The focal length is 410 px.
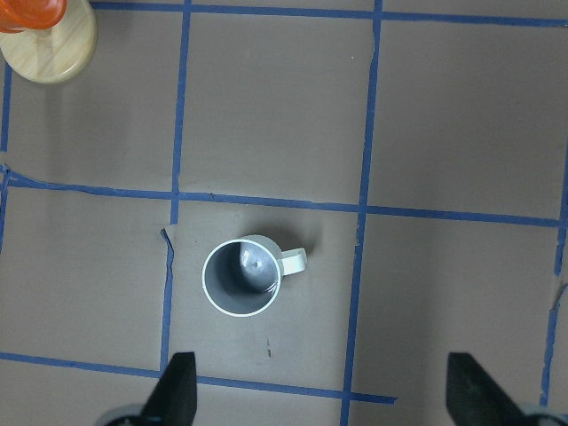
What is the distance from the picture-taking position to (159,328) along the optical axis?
0.54m

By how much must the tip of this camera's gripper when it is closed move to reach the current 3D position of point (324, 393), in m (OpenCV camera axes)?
(0.036, 0.171, 0.364)

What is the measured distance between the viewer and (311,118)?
20.19 inches

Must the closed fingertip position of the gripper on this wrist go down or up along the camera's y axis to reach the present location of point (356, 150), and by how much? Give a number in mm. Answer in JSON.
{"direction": "up", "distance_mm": 137}

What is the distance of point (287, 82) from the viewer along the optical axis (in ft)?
1.69

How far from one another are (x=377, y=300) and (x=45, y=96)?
50.4 cm

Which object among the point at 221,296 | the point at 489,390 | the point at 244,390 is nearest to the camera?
the point at 489,390

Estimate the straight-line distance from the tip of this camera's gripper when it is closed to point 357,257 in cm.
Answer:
36.3

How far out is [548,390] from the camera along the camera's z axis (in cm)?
50.3

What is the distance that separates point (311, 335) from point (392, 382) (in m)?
0.12

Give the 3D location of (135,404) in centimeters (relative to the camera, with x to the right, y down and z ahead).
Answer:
(-20.0, 25.1, 54.4)

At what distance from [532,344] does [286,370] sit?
1.000 feet

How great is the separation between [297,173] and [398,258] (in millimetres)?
165

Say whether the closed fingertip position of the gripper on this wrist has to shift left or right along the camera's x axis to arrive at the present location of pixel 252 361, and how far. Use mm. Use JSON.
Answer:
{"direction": "left", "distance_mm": 56}

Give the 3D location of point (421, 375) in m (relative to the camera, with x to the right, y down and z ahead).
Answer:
(0.169, 0.202, 0.515)

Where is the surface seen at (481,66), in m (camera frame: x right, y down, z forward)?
(0.235, -0.179, 0.495)

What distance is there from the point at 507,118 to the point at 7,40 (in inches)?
24.88

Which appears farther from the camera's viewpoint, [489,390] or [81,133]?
[81,133]

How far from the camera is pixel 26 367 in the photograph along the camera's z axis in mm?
553

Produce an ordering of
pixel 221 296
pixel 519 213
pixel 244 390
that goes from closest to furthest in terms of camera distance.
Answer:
pixel 221 296 < pixel 519 213 < pixel 244 390

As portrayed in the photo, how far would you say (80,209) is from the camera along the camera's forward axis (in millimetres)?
540

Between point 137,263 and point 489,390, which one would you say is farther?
point 137,263

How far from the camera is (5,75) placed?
0.54 m

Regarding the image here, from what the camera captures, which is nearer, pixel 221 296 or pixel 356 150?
pixel 221 296

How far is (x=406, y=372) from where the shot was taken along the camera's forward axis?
1.692 feet

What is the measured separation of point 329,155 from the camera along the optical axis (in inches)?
20.19

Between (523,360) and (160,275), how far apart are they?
0.47 meters
